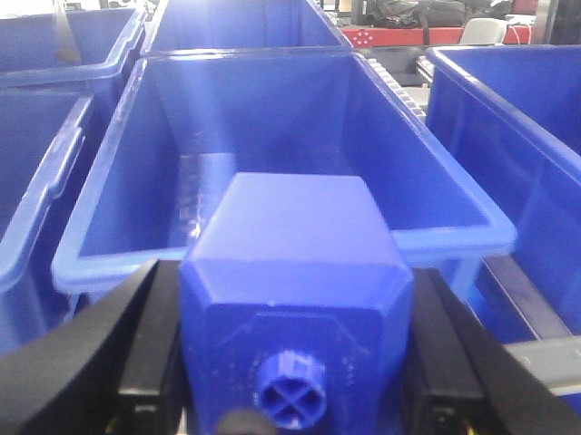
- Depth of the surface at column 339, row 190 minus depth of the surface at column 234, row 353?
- 35 millimeters.
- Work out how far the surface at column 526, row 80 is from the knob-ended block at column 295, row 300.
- 796 millimeters.
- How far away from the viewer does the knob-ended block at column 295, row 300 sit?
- 73 millimeters.
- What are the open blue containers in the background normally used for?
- Storing or sorting items
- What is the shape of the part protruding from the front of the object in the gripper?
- A short, round knob
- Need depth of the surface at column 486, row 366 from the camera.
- 78 millimeters.
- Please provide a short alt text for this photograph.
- A blue block with a round knob is held by a dark gripper in front of several blue bins.
